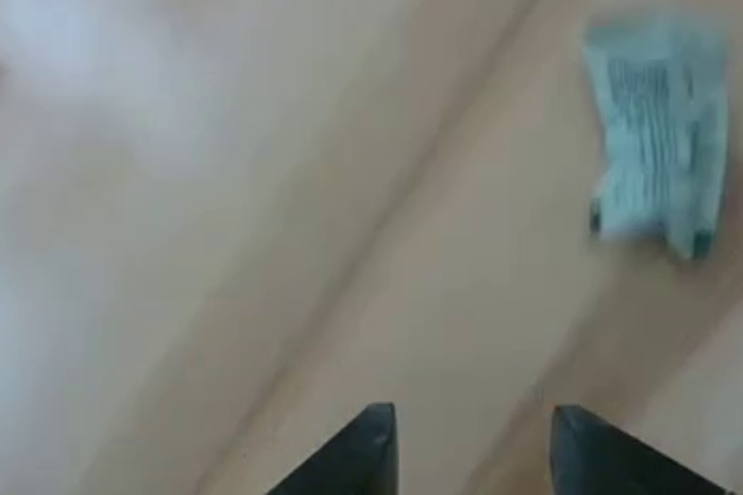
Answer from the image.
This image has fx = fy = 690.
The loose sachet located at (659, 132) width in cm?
approx. 2.8 centimetres
